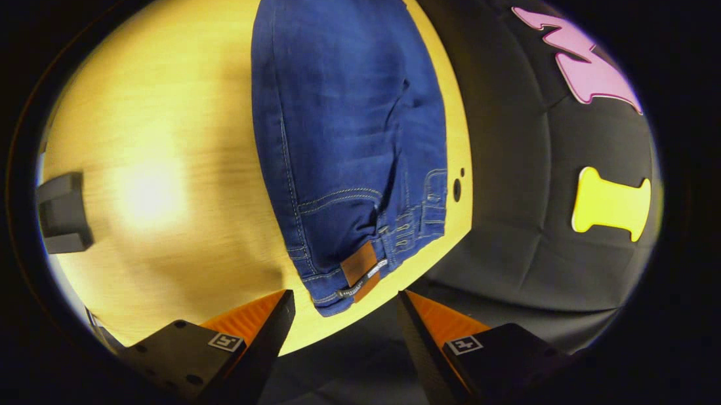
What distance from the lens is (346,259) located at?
17.0cm

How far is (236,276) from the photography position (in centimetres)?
12.2

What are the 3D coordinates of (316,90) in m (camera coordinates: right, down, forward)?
(-0.034, -0.103, 0.144)

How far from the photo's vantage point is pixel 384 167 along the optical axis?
0.211 metres

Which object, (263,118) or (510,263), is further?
(510,263)

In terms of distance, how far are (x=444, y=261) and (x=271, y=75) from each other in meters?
0.723

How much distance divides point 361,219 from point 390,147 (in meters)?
0.093

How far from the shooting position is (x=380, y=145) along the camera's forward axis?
0.672 feet

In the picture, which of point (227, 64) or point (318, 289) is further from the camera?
point (318, 289)

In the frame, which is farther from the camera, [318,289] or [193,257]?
[318,289]

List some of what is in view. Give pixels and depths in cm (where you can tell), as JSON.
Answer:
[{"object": "pocket", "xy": [338, 214], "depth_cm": 17.2}, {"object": "dark grey block", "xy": [62, 213]}]

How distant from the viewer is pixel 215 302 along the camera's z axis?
0.108 m

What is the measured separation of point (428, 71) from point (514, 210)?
404 millimetres

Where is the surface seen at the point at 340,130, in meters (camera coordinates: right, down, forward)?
(-0.016, -0.069, 0.167)

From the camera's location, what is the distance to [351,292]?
0.168 meters

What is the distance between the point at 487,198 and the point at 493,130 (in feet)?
0.644

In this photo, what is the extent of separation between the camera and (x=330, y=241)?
0.552ft

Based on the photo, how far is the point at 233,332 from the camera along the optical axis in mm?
71
